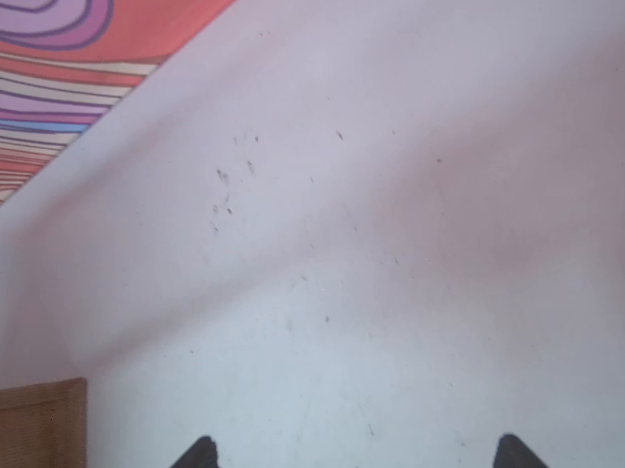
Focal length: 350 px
How much farther away does the surface at (94, 218) sit than the surface at (402, 98)? Use mm. 150 mm
Okay, the surface at (520, 212) versus the surface at (442, 66): which one's closer to the camera? The surface at (520, 212)
For this image, is the camera closer to the surface at (587, 103) or not, when compared with the surface at (76, 145)? Yes
What is the direct line distance between the surface at (76, 145) and the surface at (587, 103)? Use mm. 480 mm
Distance of the surface at (602, 43) from the lens? Use mm. 166 mm
What is the distance between the surface at (402, 98) and the surface at (94, 218), measured point to point? Use mm. 312 mm
